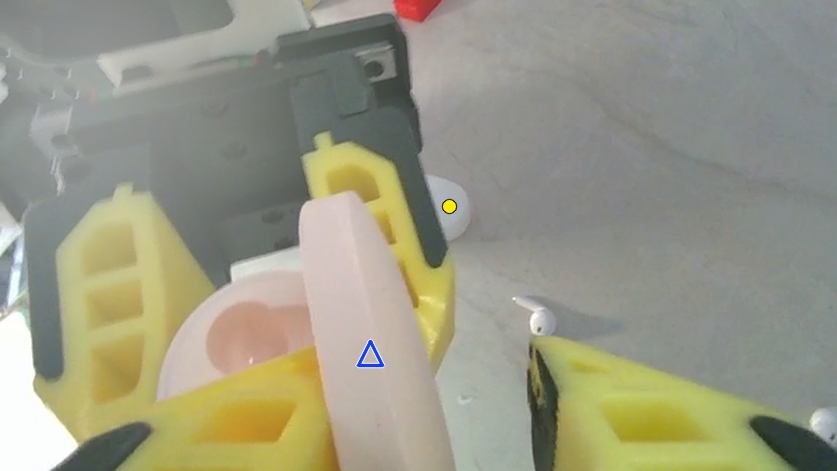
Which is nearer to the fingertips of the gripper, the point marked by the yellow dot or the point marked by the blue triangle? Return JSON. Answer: {"estimate": "point marked by the blue triangle"}
